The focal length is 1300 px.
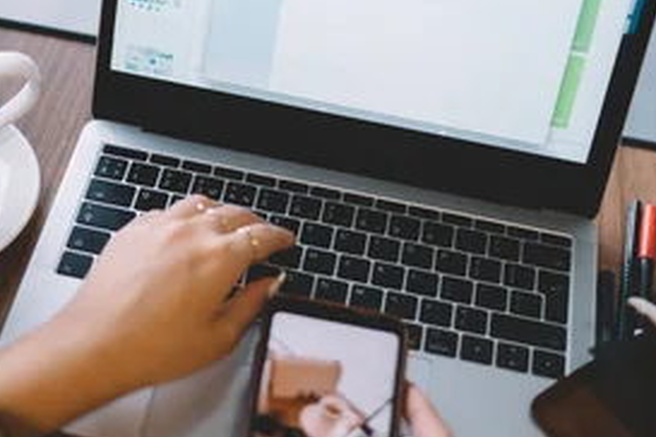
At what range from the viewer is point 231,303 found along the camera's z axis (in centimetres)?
86

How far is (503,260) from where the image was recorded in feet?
3.12

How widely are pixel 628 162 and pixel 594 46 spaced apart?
0.19 meters

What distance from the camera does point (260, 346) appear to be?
833mm

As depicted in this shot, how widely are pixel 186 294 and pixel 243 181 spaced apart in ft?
0.52

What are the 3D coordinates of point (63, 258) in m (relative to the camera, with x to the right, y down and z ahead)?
(-0.19, 0.03, 0.91)

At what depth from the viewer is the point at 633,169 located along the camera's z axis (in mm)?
1060

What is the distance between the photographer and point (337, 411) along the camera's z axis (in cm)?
82

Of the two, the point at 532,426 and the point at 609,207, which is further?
the point at 609,207

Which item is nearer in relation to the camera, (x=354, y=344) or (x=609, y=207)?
(x=354, y=344)

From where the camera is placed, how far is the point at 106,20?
93 cm

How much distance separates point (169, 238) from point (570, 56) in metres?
0.31

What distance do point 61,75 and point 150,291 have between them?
29cm

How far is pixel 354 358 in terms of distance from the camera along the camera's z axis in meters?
0.84

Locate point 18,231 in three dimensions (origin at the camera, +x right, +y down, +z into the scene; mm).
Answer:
(-222, 10, 917)

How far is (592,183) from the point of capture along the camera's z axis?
96cm

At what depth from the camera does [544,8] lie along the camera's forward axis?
2.94 ft

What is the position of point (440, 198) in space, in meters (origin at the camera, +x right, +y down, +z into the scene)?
(0.08, -0.02, 0.98)

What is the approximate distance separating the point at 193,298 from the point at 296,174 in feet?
0.58

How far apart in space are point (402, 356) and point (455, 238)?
15 centimetres
